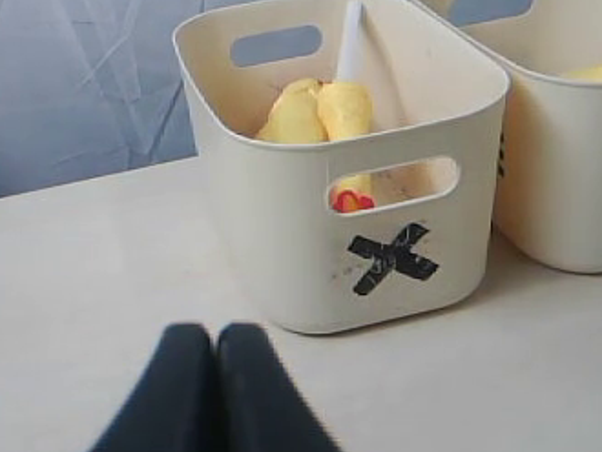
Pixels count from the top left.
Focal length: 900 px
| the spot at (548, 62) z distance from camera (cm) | 80.6 |
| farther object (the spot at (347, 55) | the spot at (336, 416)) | spot at (347, 55) |
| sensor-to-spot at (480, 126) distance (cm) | 51.5 |
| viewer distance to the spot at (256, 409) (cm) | 9.4 |
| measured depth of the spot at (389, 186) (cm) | 68.8 |
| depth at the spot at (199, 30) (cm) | 67.1 |
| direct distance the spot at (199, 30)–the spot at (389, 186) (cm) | 18.7 |
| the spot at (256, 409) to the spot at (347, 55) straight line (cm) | 65.0 |
